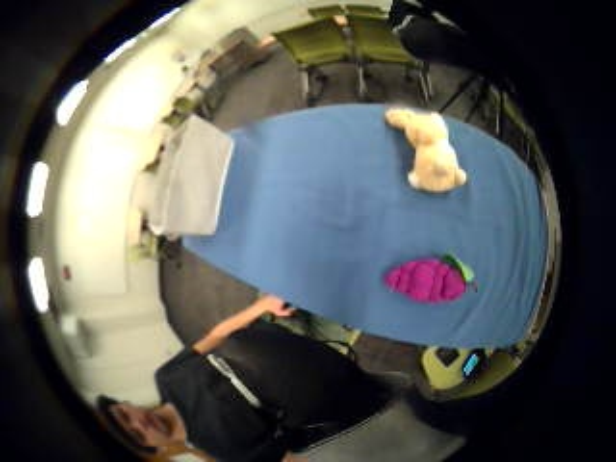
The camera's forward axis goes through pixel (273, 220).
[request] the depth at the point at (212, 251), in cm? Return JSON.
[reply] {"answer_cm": 44.2}
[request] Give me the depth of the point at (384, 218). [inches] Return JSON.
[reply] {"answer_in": 8.6}
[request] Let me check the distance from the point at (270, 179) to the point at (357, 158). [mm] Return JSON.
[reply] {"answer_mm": 198}
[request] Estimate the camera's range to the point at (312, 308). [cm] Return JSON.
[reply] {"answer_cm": 26.6}
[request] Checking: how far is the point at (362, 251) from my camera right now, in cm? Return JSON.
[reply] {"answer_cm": 23.3}
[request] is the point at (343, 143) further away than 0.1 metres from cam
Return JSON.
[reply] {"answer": true}
